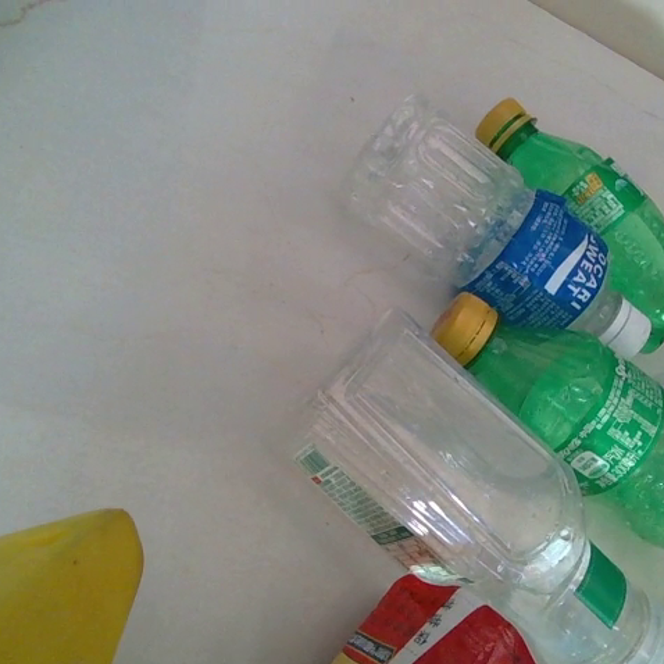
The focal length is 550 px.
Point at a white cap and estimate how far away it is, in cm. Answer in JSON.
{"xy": [628, 332], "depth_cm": 26.1}
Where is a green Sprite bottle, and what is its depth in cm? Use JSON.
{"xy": [641, 454], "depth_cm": 21.4}
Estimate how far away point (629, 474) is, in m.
0.22
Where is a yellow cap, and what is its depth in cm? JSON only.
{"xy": [464, 327], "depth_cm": 21.8}
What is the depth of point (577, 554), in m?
0.18
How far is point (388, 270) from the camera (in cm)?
26.8
